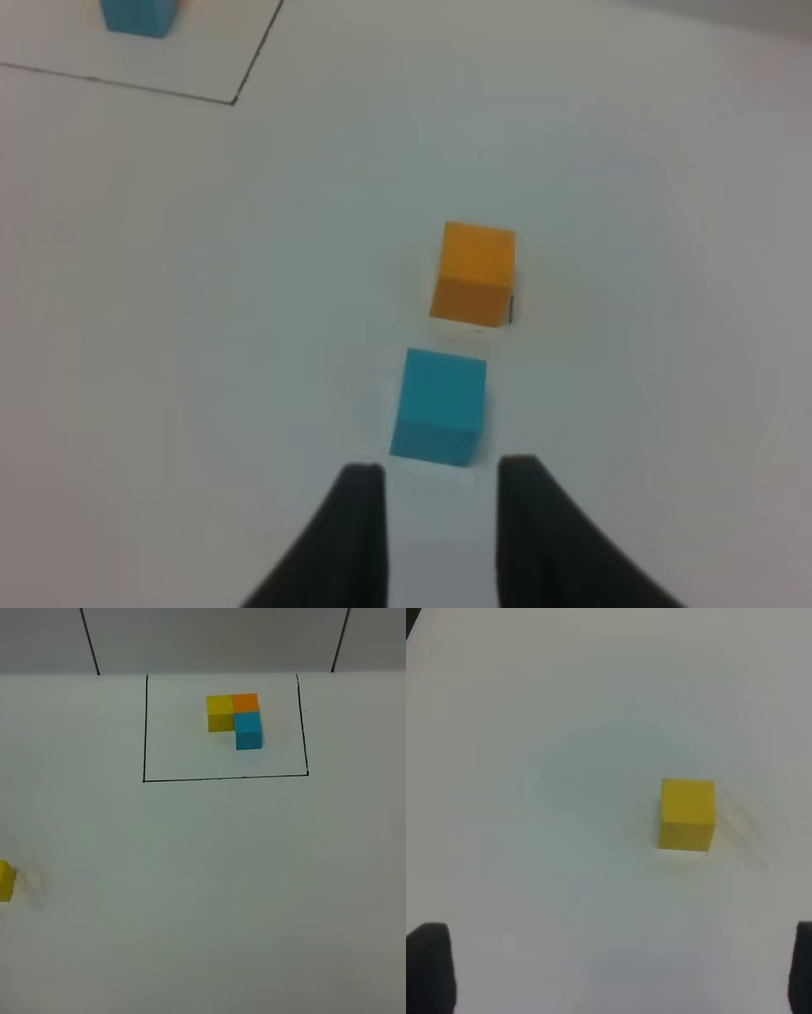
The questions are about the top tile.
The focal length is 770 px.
> how far from the light blue cube seen at [440, 406] are the gripper tips right now
(in m)
0.24
> What is the fingertip distance to the orange cube seen at [476, 271] in m?
0.30
